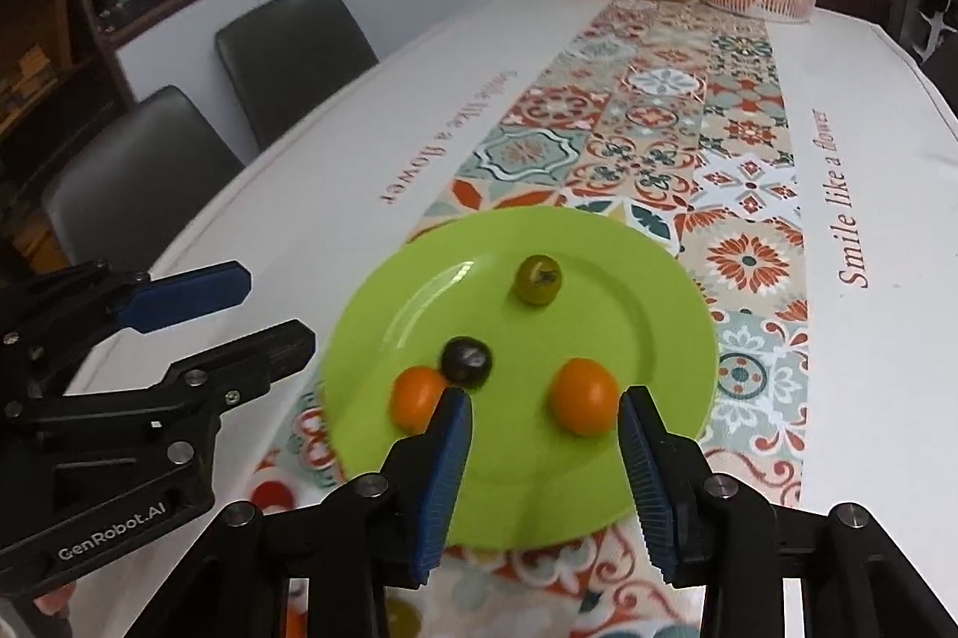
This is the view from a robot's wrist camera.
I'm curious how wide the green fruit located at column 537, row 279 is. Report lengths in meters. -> 0.027 meters
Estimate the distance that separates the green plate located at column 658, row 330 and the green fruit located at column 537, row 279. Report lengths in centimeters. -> 7.4 centimeters
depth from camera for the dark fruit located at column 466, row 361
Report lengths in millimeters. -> 231 millimeters
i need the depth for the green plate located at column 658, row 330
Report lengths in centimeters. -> 24.6 centimeters
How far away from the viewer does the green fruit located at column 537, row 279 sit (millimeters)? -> 263 millimeters
